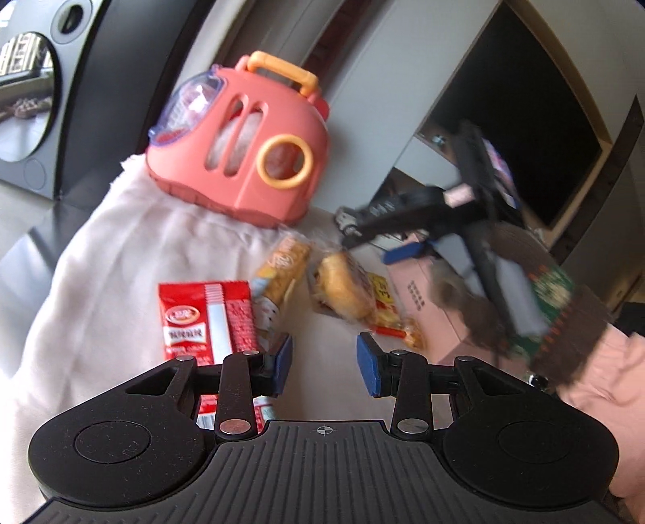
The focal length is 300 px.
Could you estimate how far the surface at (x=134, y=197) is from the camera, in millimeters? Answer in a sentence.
Looking through the camera, the surface at (x=134, y=197) is about 260 millimeters away.
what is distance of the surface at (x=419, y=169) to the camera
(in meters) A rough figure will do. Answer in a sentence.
The distance between the lens and the surface at (x=419, y=169) is 1.52 meters.
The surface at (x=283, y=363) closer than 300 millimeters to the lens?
Yes
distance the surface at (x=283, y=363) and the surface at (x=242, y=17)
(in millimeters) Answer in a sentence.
A straight line from the surface at (x=283, y=363) to the surface at (x=242, y=17) would be 1095 millimeters long.
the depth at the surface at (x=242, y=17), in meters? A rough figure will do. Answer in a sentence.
From the viewpoint of this photo, the surface at (x=242, y=17) is 0.73 meters away.
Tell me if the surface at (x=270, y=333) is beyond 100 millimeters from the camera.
Yes
